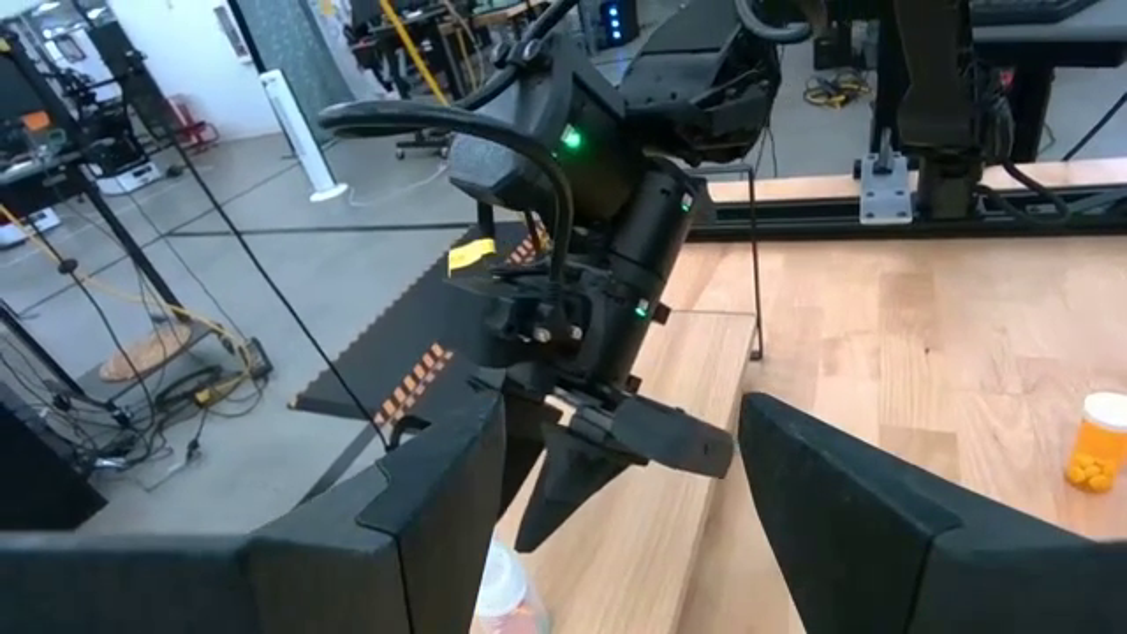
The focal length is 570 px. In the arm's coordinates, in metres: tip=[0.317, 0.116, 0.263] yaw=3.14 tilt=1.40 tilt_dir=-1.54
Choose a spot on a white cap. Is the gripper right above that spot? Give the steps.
White cap: at (502, 590)
Where the gripper would land: below the picture
Error right in the picture ~ -0.082 m
Error up in the picture ~ 0.089 m
Picture right, in the arm's axes = (cos(yaw), sin(yaw)) = (cos(3.14), sin(3.14)) = (-1.000, 0.002)
Picture up, in the arm's axes = (-sin(yaw), cos(yaw)) = (-0.002, -1.000)
Move = error right * picture right + error up * picture up = -0.082 * (-1.000, 0.002) + 0.089 * (-0.002, -1.000) = (0.082, -0.089) m
New position = tip + move = (0.317, 0.116) + (0.082, -0.089) = (0.399, 0.027) m
Length of the move = sqrt(0.082**2 + (-0.089)**2) = 0.121 m
Lined up (within 0.02 m)? 0.121 >= 0.02, so no
